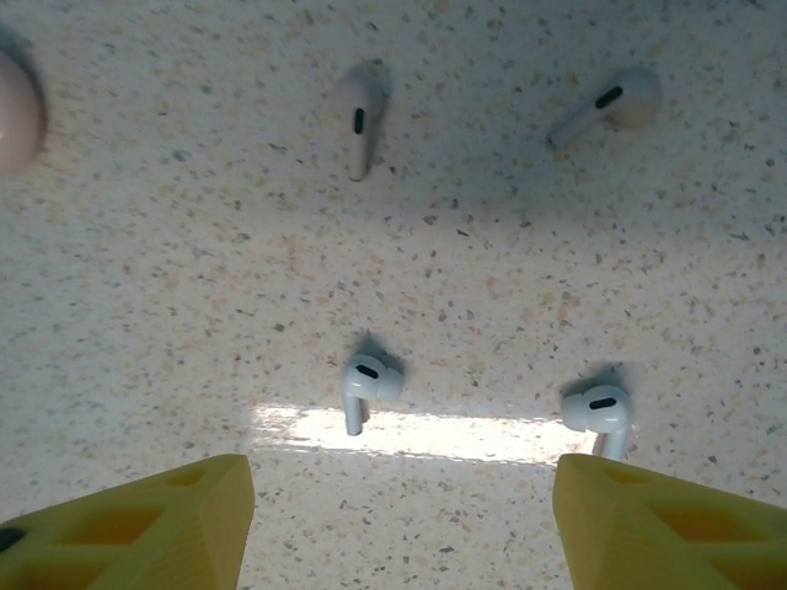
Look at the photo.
Relative to the gripper, the white earbud at pixel (599, 411) is on the right.
Depth-wise, along the approach, the white earbud at pixel (599, 411) lies in front of the fingers by 5.5 cm.
